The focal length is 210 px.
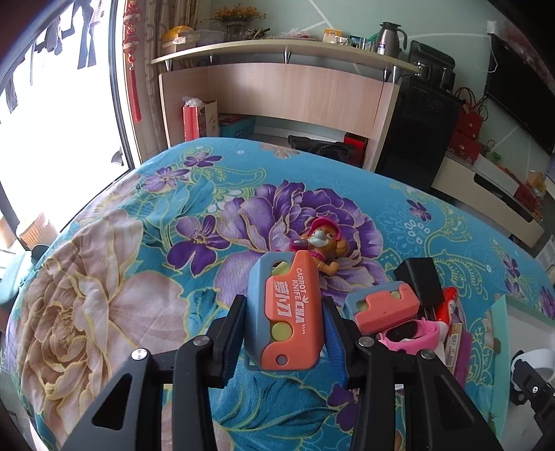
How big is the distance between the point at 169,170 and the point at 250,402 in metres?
0.34

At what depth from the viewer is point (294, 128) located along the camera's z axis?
1436 mm

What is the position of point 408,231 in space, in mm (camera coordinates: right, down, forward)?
(169, -18, 247)

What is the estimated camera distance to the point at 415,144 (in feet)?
2.98

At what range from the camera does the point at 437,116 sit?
0.73 meters

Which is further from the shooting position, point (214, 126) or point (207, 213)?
point (214, 126)

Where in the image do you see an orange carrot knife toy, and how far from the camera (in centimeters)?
(290, 312), 10.1 centimeters

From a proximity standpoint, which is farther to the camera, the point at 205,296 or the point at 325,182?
the point at 325,182

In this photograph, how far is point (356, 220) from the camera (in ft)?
0.83

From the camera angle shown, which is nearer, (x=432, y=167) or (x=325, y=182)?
(x=325, y=182)

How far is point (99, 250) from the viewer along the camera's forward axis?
17.6cm

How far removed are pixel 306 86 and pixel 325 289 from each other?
4.328 ft

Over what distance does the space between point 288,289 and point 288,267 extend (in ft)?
0.05

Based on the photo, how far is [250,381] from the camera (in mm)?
128

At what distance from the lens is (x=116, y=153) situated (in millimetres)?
1273

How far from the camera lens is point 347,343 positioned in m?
0.07

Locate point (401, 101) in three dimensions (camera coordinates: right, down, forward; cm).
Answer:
(61.3, -73.5, 78.1)

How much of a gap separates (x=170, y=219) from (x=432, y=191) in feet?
4.74
